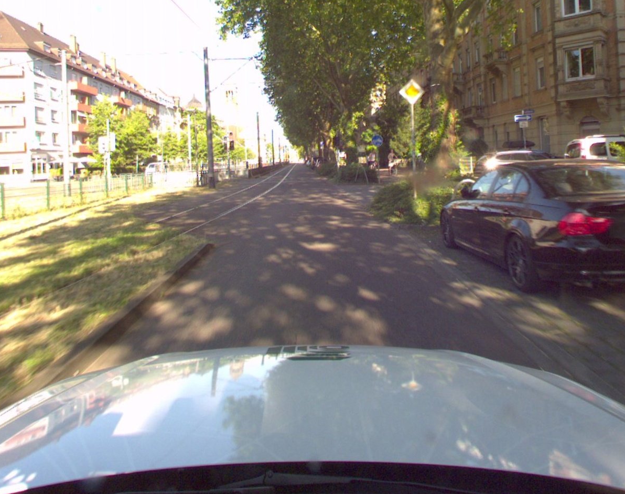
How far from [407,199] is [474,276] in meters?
5.25

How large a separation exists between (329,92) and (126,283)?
128 feet

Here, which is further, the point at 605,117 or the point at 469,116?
the point at 469,116

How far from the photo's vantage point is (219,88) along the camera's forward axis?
26.6 metres

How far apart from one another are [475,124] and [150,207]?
3067cm

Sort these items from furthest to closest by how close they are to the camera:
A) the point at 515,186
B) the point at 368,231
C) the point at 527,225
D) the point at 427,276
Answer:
the point at 368,231 > the point at 427,276 > the point at 515,186 > the point at 527,225

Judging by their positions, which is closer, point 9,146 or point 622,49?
point 622,49

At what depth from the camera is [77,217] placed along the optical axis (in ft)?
50.3

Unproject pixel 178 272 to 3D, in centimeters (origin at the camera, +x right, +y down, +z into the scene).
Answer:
(-172, 30, 666)

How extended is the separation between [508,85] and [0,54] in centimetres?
5408

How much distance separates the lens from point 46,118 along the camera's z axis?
6041 centimetres

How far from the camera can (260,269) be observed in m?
7.28

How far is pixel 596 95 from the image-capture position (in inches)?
1053

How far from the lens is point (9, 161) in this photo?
5635 cm

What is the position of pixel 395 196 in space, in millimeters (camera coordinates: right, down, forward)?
(2037, -1256, 12586)

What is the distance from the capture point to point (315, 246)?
9.19 meters

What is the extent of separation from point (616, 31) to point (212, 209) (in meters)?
24.4

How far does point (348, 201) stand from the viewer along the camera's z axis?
18920 mm

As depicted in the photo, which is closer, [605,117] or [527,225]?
[527,225]

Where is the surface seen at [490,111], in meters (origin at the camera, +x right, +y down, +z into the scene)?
(14.26, -10.65, 39.75)

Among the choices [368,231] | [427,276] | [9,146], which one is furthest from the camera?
[9,146]

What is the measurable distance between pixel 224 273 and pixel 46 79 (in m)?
65.0

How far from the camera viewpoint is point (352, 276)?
688 cm
